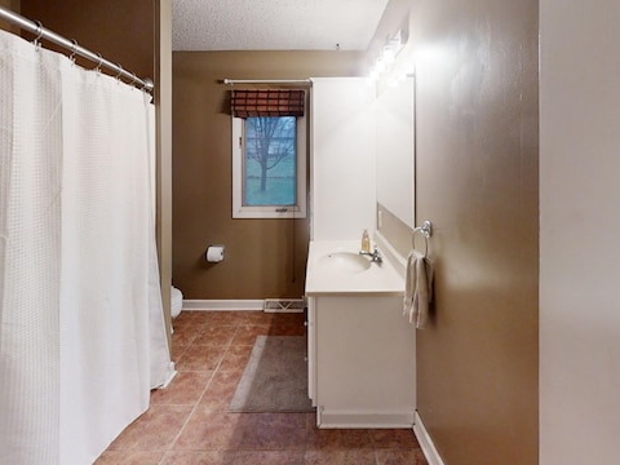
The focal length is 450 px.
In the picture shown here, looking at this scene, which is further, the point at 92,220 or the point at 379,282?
the point at 379,282

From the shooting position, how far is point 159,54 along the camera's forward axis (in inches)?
101

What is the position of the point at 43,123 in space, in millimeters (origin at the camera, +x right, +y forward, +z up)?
(-898, 1512, 368)

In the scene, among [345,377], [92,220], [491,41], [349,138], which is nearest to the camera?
[491,41]

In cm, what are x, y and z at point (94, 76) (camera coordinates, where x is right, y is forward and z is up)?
(-88, 184, 64)

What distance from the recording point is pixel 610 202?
0.50 m

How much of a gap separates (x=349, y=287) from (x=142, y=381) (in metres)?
1.15

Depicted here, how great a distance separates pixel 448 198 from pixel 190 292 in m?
3.26

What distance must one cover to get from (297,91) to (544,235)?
3686 millimetres

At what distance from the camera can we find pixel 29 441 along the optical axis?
1.43 meters

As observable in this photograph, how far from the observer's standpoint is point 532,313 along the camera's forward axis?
38.9 inches

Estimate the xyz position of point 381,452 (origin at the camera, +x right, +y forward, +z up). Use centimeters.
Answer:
(32, 198, -98)

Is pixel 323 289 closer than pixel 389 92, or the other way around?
pixel 323 289

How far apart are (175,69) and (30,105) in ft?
9.69

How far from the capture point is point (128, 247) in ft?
6.99

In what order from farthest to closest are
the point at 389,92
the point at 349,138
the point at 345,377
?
the point at 349,138 → the point at 389,92 → the point at 345,377

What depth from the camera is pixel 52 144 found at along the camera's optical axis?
156cm

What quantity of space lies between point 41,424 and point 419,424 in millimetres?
1531

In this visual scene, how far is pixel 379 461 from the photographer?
6.28 feet

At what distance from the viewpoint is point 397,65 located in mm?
2516

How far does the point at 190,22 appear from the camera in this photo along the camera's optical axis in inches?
135

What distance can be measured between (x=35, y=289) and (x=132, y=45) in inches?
66.2

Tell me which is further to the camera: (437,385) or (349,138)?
(349,138)
